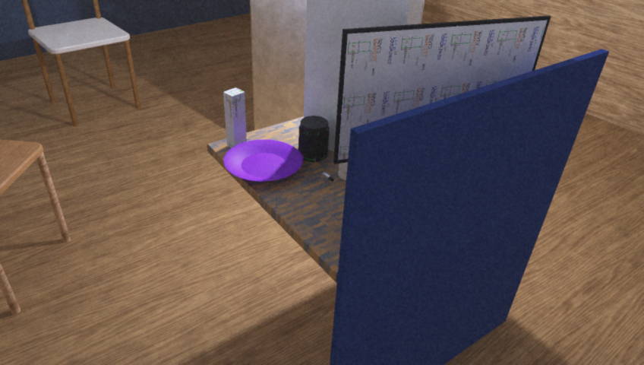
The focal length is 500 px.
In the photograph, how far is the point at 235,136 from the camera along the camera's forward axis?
1.453 meters

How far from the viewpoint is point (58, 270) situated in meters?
1.947

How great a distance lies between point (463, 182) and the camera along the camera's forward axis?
114.4 centimetres

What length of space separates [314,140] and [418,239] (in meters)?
0.428

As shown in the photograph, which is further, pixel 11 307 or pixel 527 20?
pixel 11 307

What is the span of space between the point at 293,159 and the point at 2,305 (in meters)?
1.237

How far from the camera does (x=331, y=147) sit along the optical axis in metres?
1.498

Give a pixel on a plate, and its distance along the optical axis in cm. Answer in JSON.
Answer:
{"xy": [263, 160], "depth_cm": 143.6}

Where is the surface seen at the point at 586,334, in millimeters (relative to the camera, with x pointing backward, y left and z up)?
(-1810, -961, -550)

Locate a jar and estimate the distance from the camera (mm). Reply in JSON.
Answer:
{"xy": [314, 138], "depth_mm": 1395}

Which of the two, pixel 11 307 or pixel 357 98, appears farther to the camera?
pixel 11 307

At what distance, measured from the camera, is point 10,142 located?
1835mm

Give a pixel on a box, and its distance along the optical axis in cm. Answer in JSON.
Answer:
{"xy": [235, 116], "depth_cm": 142.0}

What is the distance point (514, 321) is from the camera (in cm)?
184.3

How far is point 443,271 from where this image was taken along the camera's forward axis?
51.66 inches

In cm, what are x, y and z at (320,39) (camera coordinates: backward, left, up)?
(-133.2, 0.5, 38.3)

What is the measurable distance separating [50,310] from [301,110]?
4.812 ft

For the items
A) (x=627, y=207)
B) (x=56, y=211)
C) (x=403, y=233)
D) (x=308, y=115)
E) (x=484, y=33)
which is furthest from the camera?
(x=627, y=207)

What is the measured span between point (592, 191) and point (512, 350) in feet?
4.077

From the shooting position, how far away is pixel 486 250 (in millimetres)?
1415
